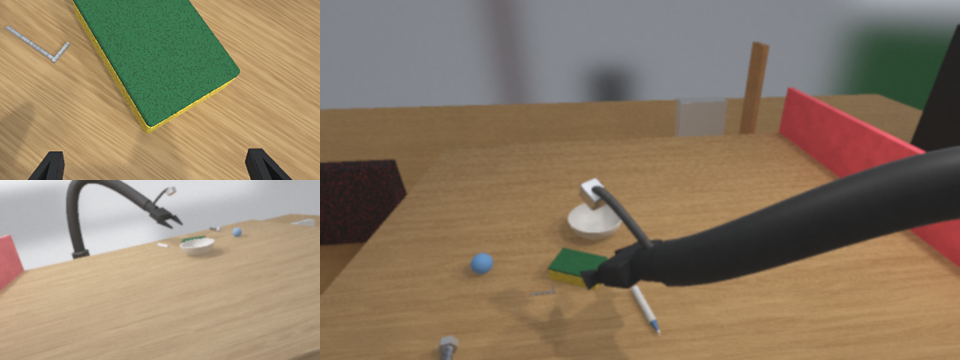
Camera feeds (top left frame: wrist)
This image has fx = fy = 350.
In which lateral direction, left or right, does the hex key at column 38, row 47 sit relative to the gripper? left
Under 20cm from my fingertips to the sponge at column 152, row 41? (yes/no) yes
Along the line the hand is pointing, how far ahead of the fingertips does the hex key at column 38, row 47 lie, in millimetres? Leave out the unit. 108
